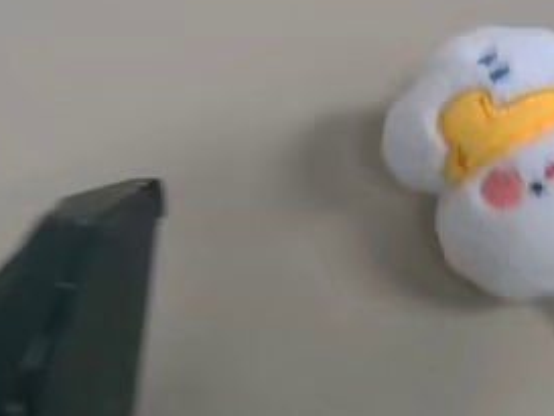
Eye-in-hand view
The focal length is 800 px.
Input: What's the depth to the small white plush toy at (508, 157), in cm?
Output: Close to 18.2 centimeters.
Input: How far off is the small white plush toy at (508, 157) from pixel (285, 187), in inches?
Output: Close to 2.4 inches.
